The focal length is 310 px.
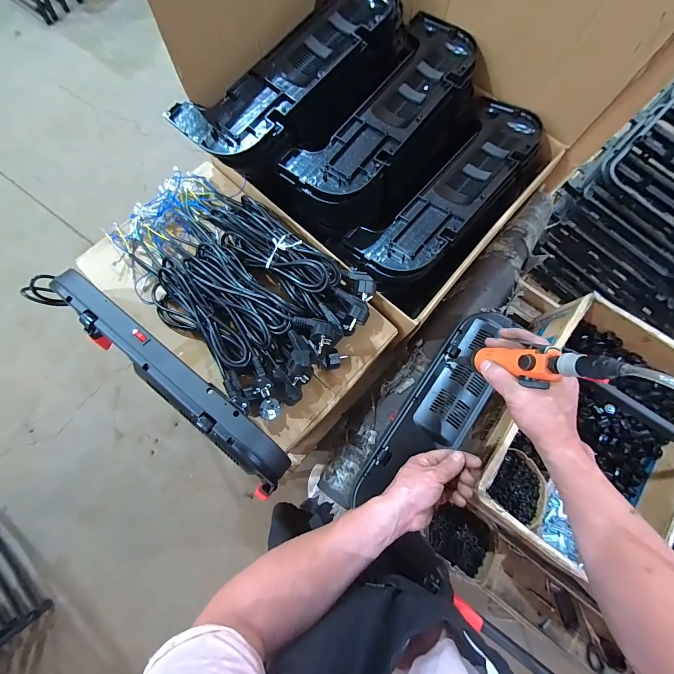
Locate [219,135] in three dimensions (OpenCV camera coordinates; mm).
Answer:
(-207, -352, 537)

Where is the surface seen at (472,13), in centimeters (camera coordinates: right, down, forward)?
(26.8, -64.3, 63.4)

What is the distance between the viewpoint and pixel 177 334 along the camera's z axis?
1.859ft

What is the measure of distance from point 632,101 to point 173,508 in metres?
1.957

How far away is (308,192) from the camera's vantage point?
573mm

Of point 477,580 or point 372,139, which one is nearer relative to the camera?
point 372,139

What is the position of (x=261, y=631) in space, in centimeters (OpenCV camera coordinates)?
(-8.5, 32.9, 33.7)

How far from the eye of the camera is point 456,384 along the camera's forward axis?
579 mm

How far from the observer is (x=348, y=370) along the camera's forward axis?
0.566 m

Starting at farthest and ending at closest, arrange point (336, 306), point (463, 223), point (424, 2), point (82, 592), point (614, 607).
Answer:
point (82, 592) → point (424, 2) → point (463, 223) → point (336, 306) → point (614, 607)

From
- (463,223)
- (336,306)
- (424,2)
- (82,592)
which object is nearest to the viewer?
(336,306)

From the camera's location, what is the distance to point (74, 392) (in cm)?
139.4

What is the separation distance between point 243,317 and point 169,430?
1165mm

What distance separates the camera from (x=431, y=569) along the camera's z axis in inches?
20.39

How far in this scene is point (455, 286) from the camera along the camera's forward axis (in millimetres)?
713

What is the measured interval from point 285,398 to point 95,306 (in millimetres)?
317

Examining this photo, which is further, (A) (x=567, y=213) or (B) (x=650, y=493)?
(A) (x=567, y=213)

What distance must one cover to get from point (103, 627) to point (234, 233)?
1.743 metres

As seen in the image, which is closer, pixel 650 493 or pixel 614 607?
pixel 614 607

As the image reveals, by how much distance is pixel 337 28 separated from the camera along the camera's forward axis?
1.926ft

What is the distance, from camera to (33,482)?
4.359ft

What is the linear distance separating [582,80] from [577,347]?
1.802 ft

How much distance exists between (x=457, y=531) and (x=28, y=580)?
1699mm
